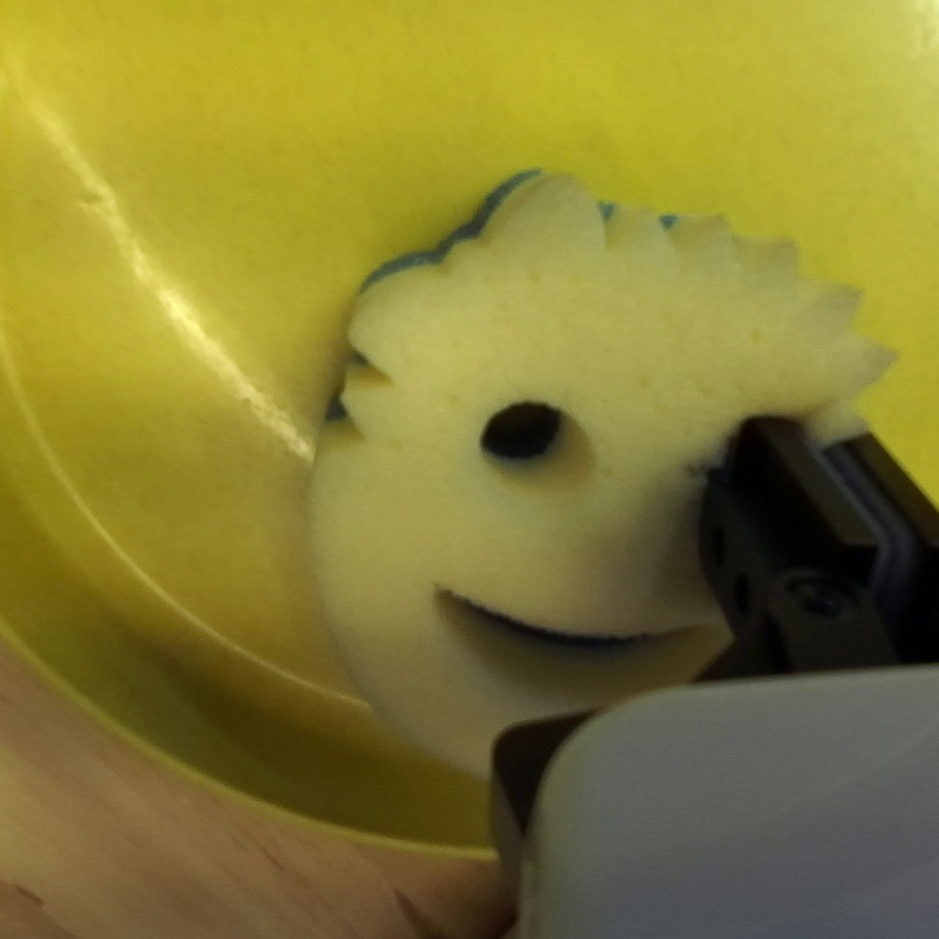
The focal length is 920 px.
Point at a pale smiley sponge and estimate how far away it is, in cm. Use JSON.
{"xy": [576, 343], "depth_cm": 14.2}
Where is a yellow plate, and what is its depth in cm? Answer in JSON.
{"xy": [123, 177], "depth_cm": 16.5}
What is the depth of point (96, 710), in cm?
17.7
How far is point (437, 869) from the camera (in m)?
0.226
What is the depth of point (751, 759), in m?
0.072
